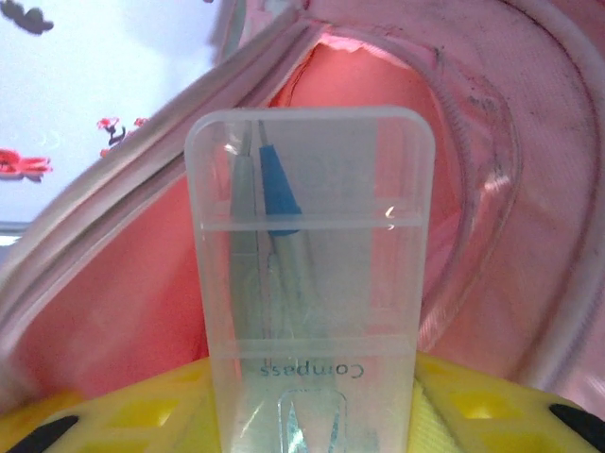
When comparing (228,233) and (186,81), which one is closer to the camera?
(228,233)

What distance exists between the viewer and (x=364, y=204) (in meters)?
0.077

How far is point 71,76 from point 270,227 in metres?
0.491

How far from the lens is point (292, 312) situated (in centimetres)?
7.3

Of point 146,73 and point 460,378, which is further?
point 146,73

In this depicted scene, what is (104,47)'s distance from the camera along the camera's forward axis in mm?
414

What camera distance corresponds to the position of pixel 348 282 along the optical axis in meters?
0.074

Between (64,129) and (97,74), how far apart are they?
11.9cm

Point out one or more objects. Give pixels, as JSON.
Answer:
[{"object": "clear case", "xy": [312, 236]}]

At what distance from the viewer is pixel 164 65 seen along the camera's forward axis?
455mm

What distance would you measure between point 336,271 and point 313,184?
1.8 centimetres

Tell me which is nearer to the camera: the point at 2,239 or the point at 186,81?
the point at 186,81

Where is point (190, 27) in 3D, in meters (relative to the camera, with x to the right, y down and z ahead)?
(-0.132, -0.229, 0.418)

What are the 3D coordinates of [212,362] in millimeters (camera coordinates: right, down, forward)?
(-19, 27, 74)

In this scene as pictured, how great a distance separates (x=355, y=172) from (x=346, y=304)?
2.7 centimetres

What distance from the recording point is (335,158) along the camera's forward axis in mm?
75

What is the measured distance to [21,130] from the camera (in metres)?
0.494

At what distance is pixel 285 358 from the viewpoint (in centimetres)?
7.4
